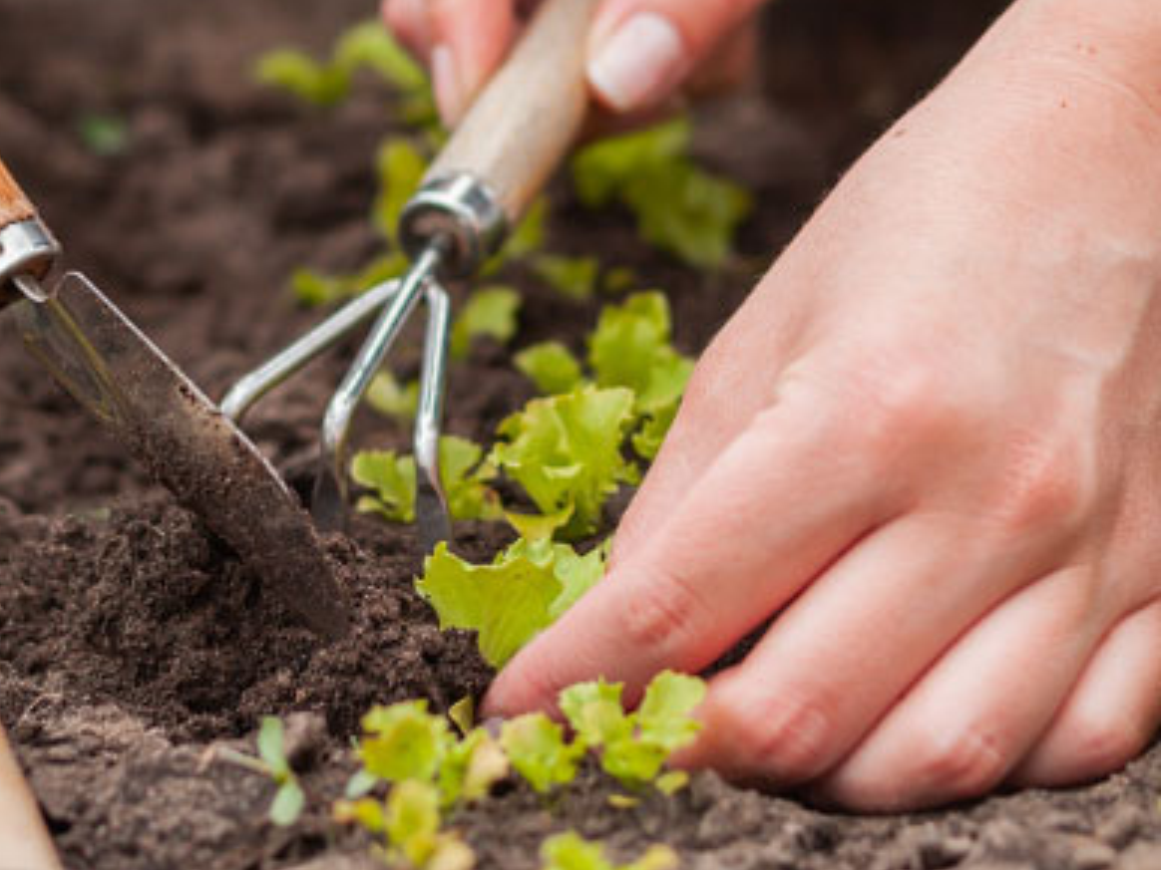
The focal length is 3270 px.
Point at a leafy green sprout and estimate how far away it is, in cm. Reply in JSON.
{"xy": [273, 769], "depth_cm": 64.2}
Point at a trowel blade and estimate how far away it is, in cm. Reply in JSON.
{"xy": [181, 440], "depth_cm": 68.2}
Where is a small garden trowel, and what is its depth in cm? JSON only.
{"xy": [22, 282], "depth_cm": 67.7}
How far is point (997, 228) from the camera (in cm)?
65.7
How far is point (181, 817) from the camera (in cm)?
63.9
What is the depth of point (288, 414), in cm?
81.0
